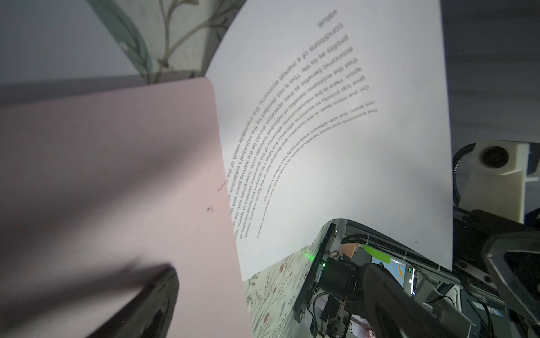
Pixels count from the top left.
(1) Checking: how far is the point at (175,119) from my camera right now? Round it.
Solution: The point at (175,119) has a depth from the camera of 8 centimetres.
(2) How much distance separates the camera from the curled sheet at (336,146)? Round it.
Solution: The distance from the camera to the curled sheet at (336,146) is 16 centimetres.
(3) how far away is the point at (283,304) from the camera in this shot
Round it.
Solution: The z-distance from the camera to the point at (283,304) is 28 centimetres.
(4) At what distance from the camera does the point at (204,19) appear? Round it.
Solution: The camera sees the point at (204,19) at a depth of 8 centimetres.
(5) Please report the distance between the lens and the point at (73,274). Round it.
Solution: The point at (73,274) appears at a camera distance of 6 centimetres.
